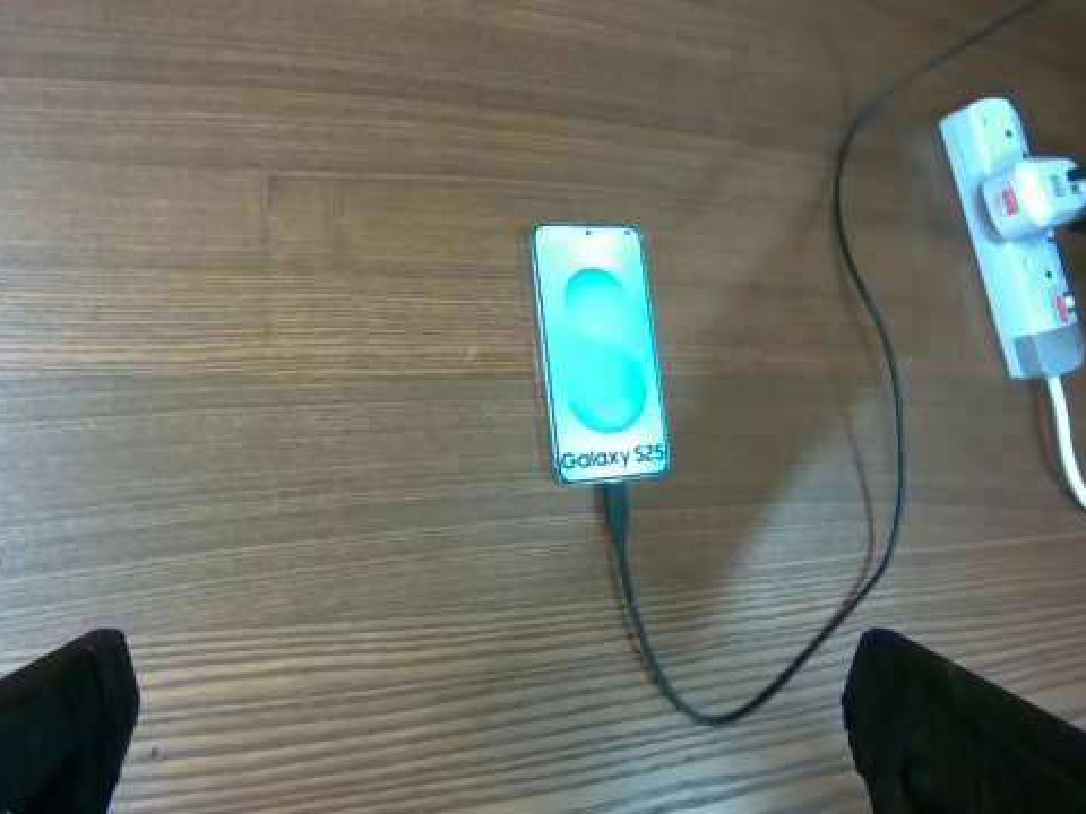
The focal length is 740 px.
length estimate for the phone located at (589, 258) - 0.145m
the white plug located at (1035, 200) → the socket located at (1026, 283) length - 0.062m
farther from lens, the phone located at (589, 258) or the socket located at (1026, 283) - the socket
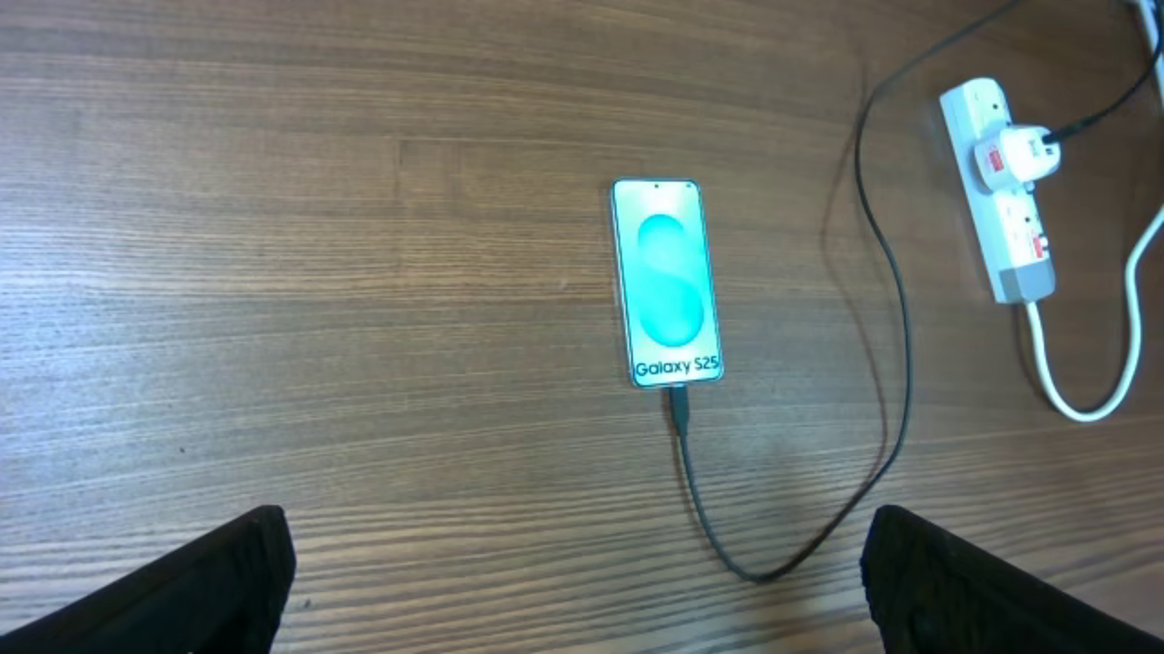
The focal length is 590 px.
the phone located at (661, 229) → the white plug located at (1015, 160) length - 0.324m
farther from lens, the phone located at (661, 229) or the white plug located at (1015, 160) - the white plug
